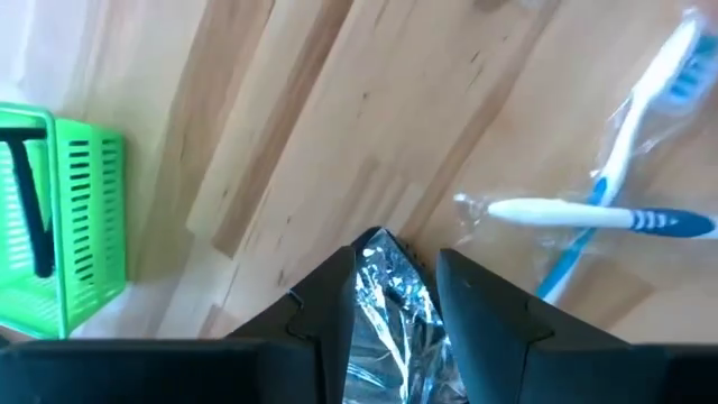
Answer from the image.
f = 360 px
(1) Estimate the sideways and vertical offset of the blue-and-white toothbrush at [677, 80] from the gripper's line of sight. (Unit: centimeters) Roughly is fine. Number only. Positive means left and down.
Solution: -13, -5
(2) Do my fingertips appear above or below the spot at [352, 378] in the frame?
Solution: above
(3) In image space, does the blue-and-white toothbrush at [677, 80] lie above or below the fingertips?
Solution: above
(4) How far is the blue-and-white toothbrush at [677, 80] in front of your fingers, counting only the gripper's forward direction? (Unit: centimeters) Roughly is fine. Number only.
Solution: 8
